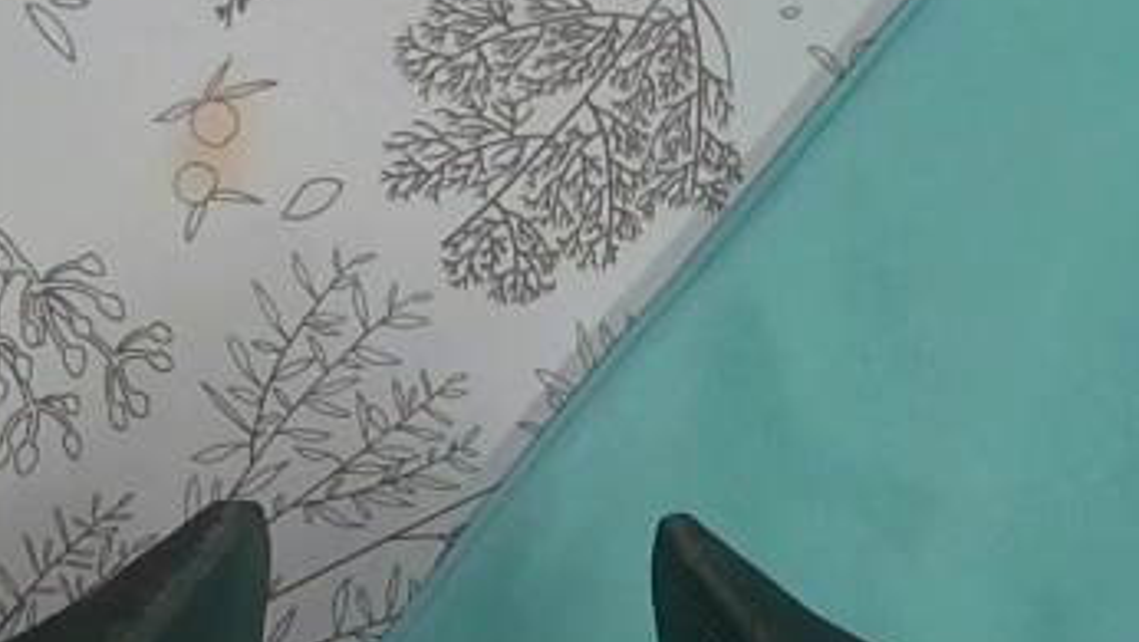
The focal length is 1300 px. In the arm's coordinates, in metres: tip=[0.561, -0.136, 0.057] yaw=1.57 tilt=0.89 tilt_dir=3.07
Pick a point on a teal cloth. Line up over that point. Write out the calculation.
Teal cloth: at (1104, 367)
Where the gripper would land: (431, 508)
Gap right in the image ~ 0.102 m
Gap up in the image ~ 0.021 m
Image right, in the arm's axes = (cos(yaw), sin(yaw)) = (cos(1.57), sin(1.57)) = (0.001, 1.000)
Image up, in the arm's axes = (-sin(yaw), cos(yaw)) = (-1.000, 0.001)
Move = gap right * image right + gap up * image up = 0.102 * (0.001, 1.000) + 0.021 * (-1.000, 0.001) = (-0.021, 0.102) m
Goal = tip + move = (0.561, -0.136) + (-0.021, 0.102) = (0.540, -0.034) m
Distance to move = sqrt((-0.021)**2 + 0.102**2) = 0.104 m
Lined up before moving (within 0.02 m)? 0.104 >= 0.02, so no
